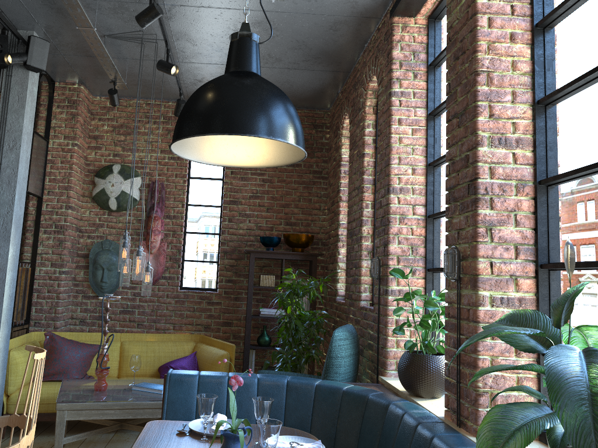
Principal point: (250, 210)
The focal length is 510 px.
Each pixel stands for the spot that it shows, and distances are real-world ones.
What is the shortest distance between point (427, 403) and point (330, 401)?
0.52 metres

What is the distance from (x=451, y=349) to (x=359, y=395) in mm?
656

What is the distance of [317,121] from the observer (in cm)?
581

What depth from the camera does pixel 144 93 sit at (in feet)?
18.4

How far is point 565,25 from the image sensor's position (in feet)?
6.75

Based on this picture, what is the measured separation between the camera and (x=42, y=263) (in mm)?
5156

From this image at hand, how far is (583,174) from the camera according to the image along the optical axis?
1.88 meters

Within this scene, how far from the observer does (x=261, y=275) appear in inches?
207

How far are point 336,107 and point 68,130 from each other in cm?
281

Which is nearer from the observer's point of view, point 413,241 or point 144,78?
point 413,241

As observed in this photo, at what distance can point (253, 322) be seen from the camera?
550 centimetres

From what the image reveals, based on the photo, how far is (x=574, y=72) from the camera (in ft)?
6.49

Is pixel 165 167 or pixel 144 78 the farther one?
pixel 165 167

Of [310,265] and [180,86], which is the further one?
[310,265]

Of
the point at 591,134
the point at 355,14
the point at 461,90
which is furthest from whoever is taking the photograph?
the point at 355,14

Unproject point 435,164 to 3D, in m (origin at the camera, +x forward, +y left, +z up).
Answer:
(3.29, -1.19, 0.30)

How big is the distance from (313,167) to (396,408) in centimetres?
359

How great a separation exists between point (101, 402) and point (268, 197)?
9.46 ft

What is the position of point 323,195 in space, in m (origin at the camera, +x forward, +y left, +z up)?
(5.70, -0.82, 0.17)

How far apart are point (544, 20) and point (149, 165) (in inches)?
168

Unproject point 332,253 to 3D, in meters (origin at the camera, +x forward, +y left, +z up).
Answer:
(5.17, -0.83, -0.43)

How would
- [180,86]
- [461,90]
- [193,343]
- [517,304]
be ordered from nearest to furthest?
[517,304] < [461,90] < [180,86] < [193,343]

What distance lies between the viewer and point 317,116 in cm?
582
